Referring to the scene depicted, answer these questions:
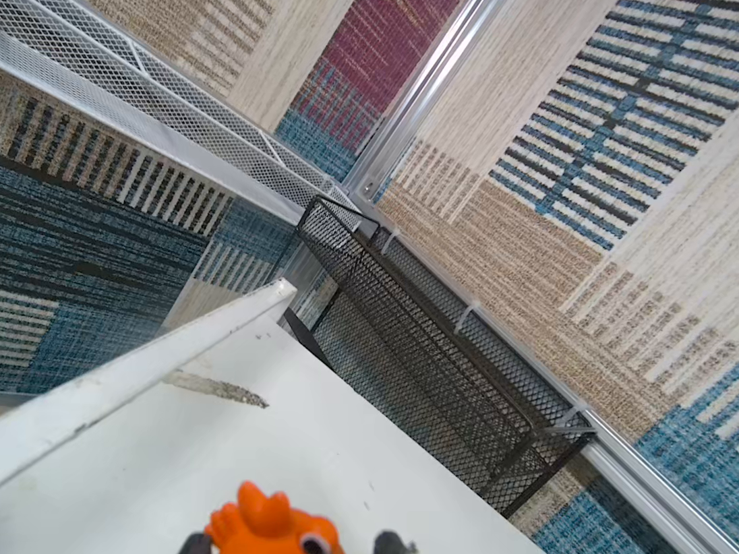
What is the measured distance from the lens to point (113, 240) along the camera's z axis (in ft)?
1.656

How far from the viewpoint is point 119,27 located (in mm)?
404

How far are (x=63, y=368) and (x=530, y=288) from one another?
0.591m

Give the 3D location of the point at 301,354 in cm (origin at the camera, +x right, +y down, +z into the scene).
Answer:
(-4.0, 4.2, 25.7)

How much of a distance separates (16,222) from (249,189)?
9.78 inches

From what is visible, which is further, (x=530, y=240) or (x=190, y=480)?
(x=530, y=240)

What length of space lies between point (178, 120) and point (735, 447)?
0.528m

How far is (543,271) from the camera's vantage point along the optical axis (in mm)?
512

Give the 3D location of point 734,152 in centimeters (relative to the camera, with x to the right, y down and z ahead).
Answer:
(29.6, -9.4, 44.3)

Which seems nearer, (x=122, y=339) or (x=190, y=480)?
(x=190, y=480)

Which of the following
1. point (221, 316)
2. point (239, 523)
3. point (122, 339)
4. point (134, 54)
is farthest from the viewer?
point (122, 339)

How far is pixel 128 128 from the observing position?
36.6 centimetres

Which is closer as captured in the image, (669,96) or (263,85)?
(669,96)

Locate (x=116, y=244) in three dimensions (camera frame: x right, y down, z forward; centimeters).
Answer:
(-30.6, -3.7, 51.0)

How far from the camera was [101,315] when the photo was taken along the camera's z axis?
54.6cm

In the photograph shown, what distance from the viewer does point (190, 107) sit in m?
0.412

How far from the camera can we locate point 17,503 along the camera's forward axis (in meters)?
0.090

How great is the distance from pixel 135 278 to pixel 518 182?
474 mm

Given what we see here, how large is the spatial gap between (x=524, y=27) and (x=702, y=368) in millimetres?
396

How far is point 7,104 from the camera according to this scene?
37.9cm

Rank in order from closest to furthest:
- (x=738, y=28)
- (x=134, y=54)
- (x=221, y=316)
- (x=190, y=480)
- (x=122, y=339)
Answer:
(x=190, y=480)
(x=221, y=316)
(x=134, y=54)
(x=738, y=28)
(x=122, y=339)

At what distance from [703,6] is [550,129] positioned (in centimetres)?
14.4

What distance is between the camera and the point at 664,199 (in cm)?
46.4
